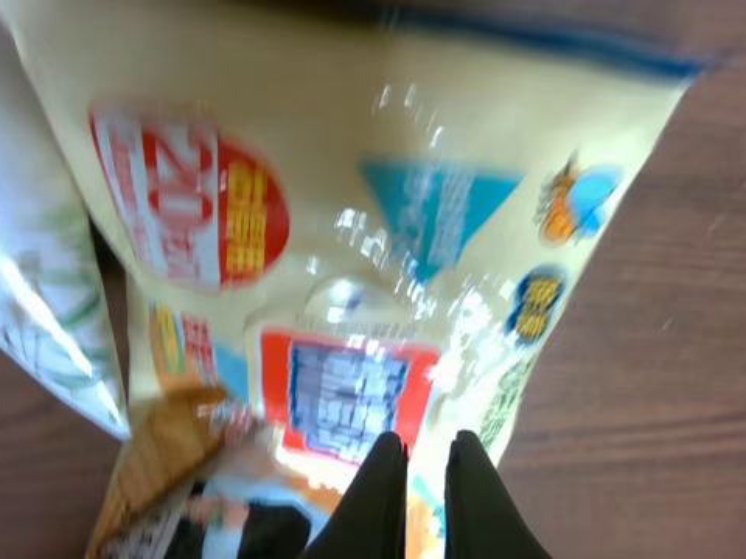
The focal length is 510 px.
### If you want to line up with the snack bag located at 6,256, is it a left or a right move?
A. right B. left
B

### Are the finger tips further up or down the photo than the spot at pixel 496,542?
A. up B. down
A

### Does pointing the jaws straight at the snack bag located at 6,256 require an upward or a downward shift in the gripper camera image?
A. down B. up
B

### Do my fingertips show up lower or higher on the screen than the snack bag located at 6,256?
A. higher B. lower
B

